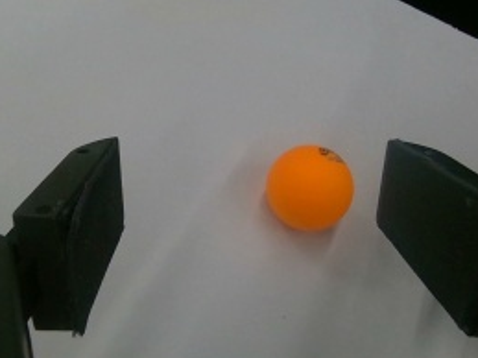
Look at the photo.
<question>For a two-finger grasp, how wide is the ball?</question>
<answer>approx. 0.038 m</answer>
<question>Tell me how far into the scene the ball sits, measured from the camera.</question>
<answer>approx. 0.173 m</answer>
